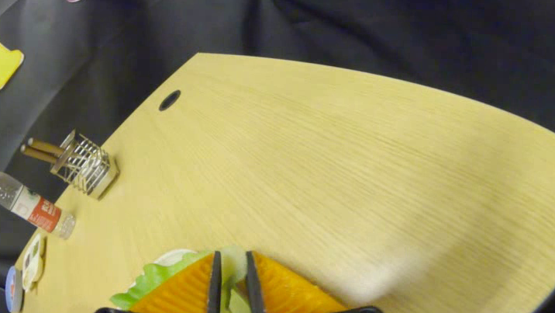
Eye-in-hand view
Measure how far the white tray at (174,255) and the wooden table at (360,170) are from each other. Use mm.
=> 161mm
Measure how far the spot at (191,64) and the spot at (408,71) are from each other. Use mm.
=> 588mm
Measure how far the spot at (167,45) and the spot at (205,99) are from each other. Use mm.
=> 435mm
